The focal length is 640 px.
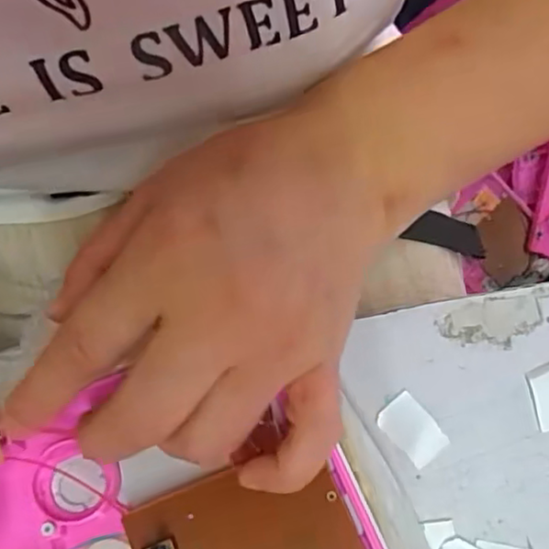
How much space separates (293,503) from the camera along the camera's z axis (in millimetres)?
216

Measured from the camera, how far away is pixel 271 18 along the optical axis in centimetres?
20.9

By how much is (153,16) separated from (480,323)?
0.608 ft

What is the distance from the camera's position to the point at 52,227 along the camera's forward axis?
321 mm

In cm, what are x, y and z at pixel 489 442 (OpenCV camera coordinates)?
(9.4, 7.4, 26.8)

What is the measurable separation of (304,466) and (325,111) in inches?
4.67

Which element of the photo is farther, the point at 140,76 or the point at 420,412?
the point at 420,412

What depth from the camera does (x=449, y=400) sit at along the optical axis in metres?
0.276

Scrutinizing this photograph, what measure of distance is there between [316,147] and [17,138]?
0.099 meters

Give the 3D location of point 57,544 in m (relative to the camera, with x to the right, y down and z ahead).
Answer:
(-0.079, 0.098, 0.220)

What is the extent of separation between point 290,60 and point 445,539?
0.192 metres

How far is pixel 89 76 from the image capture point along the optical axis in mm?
206

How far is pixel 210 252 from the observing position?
0.621 feet

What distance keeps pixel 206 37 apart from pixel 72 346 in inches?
3.98

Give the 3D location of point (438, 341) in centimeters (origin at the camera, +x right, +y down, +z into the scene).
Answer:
(7.5, 3.2, 28.7)

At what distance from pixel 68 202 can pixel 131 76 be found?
122 millimetres

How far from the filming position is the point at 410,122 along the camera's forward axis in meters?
0.230

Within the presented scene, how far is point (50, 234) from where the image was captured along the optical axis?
322mm

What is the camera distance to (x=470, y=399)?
27.7 cm
